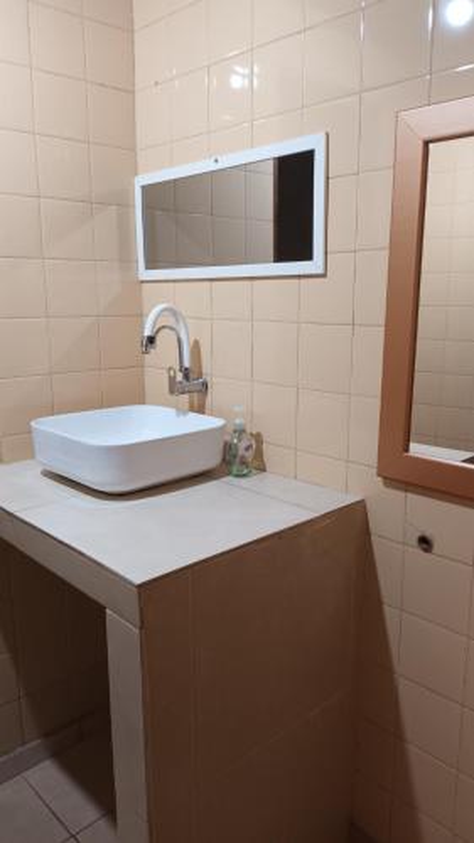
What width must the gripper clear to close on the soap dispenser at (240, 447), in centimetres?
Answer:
5.8
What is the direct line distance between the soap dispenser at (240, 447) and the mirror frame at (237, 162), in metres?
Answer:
0.639
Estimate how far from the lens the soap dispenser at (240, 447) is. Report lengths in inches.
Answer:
76.0
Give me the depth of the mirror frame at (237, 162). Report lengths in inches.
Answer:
74.4
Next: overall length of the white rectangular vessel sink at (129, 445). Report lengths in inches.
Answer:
16.1
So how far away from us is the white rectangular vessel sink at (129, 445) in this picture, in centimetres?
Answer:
171.5
